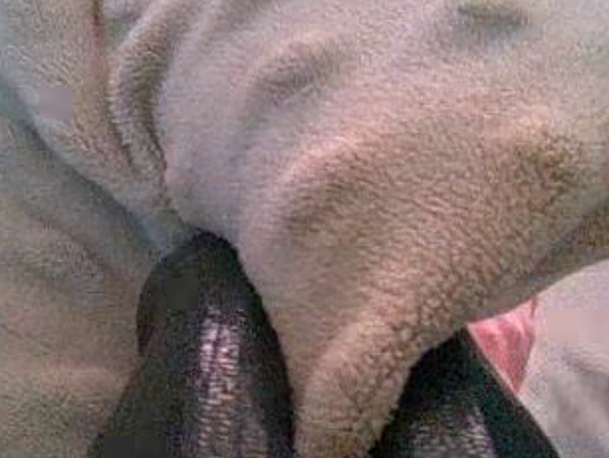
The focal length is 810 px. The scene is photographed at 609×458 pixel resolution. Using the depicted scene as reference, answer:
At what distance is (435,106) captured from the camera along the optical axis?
0.069 meters

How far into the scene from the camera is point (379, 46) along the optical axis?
0.078 m

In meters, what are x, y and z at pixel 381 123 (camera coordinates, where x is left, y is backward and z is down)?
(-0.006, -0.068, -0.009)

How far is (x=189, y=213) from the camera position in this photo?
91 millimetres

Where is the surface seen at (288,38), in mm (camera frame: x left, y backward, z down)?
(2, -81, -19)

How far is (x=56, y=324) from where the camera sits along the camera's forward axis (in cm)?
9.7

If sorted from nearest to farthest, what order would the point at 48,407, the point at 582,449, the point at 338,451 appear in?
1. the point at 338,451
2. the point at 48,407
3. the point at 582,449

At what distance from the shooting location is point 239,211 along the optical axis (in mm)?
78

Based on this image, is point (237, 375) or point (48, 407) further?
point (48, 407)

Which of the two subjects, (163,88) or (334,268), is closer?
(334,268)

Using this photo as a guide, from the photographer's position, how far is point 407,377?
0.212 feet

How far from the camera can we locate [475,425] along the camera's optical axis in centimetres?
6.5

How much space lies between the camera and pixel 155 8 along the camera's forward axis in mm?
94

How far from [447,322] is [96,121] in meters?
0.053

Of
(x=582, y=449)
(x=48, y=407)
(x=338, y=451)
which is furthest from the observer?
(x=582, y=449)

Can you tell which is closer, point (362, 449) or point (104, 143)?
point (362, 449)

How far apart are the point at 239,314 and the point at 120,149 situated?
0.124 ft

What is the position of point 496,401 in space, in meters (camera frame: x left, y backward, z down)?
(-0.015, -0.068, 0.014)

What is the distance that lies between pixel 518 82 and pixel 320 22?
0.022 meters

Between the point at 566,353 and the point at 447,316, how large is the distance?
75.7 centimetres

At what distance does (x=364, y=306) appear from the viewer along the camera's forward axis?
6.3cm

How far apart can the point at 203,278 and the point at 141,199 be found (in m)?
0.025

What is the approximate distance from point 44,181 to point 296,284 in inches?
1.95
